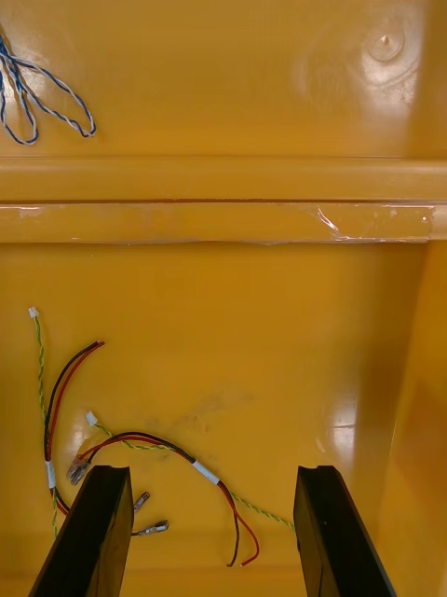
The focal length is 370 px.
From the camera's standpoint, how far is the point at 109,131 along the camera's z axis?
0.192m

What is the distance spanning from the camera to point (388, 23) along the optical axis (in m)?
0.183

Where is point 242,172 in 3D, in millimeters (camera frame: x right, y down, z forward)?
(10, -48, 140)

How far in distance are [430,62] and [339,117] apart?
5.3 centimetres

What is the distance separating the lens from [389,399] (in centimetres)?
25.0

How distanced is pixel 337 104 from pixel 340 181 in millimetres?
78

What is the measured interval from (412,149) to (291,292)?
103mm

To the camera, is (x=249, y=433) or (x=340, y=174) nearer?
(x=340, y=174)

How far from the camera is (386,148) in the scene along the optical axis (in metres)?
0.201

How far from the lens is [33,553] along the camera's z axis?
279 millimetres

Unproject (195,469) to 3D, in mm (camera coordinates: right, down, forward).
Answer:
(-15, 122, 261)

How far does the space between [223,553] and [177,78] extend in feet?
1.077

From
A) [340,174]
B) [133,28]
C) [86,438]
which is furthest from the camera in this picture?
[86,438]

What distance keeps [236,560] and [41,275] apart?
26.0 cm

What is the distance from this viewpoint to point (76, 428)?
247 millimetres

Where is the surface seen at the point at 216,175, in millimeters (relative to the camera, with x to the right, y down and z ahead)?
(0, -47, 140)

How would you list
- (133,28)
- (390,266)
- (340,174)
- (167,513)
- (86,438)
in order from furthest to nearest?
(167,513)
(86,438)
(390,266)
(133,28)
(340,174)

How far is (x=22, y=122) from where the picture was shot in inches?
7.45

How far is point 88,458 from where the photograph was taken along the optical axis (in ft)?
0.833

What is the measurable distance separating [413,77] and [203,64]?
111mm

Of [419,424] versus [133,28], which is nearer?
[133,28]

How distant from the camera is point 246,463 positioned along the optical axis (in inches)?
10.27

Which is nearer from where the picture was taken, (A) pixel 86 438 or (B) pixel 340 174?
(B) pixel 340 174
